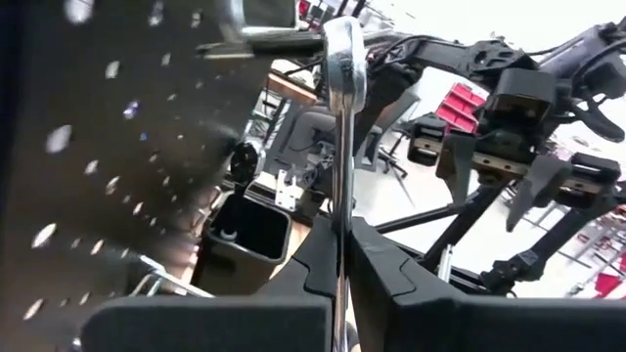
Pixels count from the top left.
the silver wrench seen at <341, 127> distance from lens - 9cm.
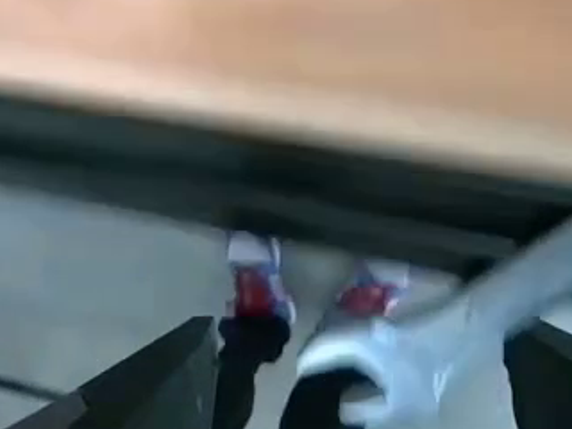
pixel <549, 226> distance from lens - 8cm.
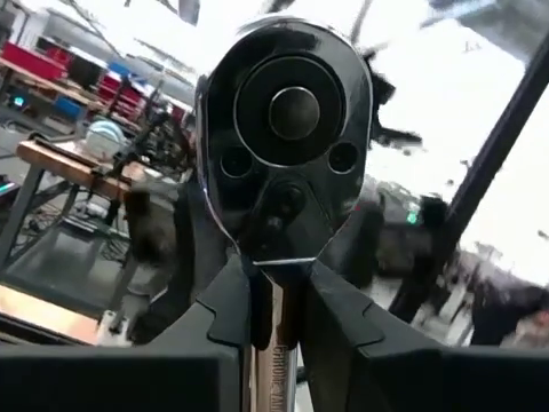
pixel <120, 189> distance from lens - 177cm.
